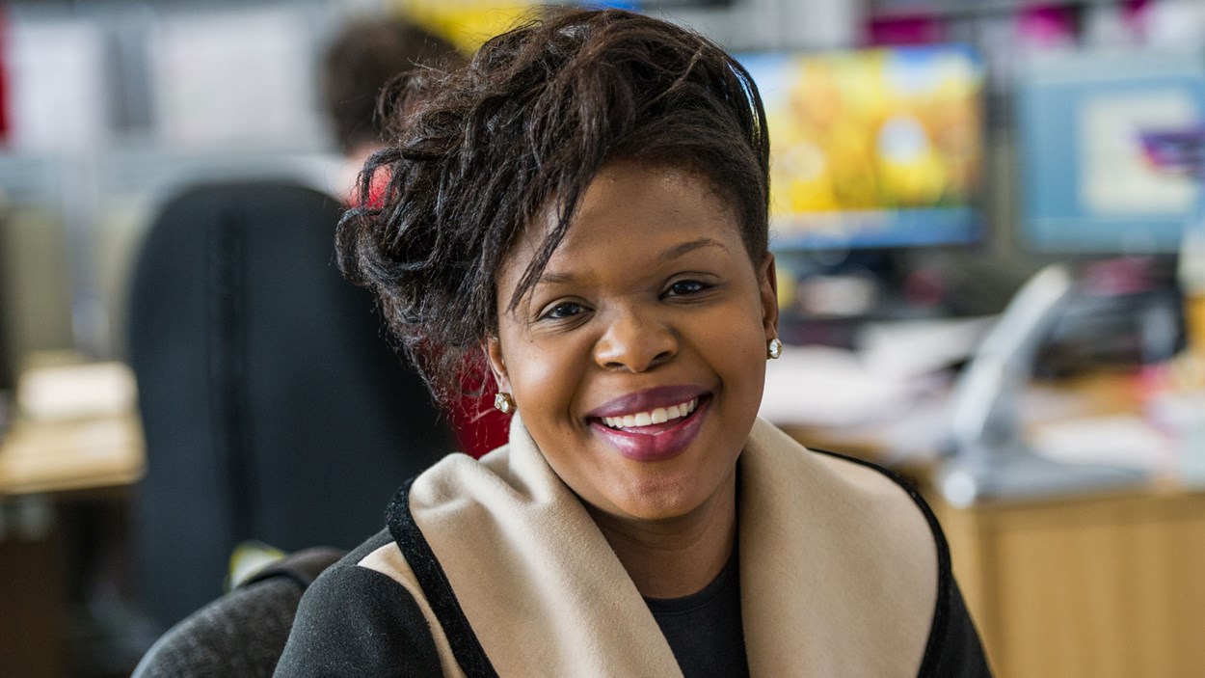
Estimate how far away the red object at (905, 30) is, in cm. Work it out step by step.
Opposite edges: (866, 30), (945, 30)
True size ≈ 12.1 cm
Size in the image = 945 - 866 = 79 px
Focal length ≈ 2710 px
Distance = focal length · true size / size in the image = 2710 · 12.1 / 79 = 415.1 cm
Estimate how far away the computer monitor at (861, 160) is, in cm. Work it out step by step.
Opposite edges: (740, 60), (977, 60)
True size ≈ 25.8 cm
Size in the image = 977 - 740 = 237 px
Distance = focal length · true size / size in the image = 2710 · 25.8 / 237 = 295.0 cm
